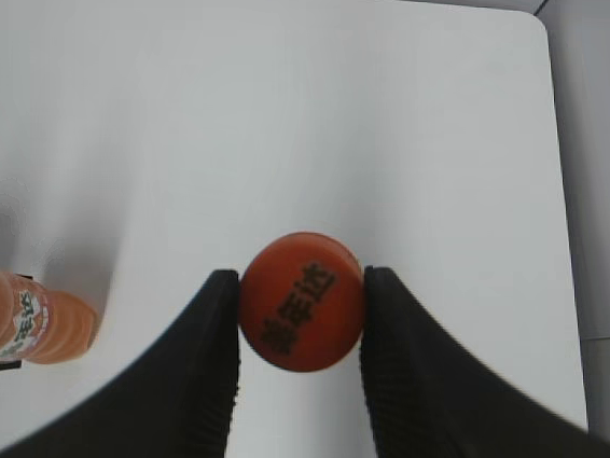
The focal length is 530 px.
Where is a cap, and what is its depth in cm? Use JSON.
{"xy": [303, 301], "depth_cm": 11.3}
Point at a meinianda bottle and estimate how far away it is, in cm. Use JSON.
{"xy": [15, 322], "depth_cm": 30.6}
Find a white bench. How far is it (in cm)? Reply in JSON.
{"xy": [286, 102], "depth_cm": 55.1}
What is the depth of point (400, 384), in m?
0.084
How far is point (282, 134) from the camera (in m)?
0.540
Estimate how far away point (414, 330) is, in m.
0.090
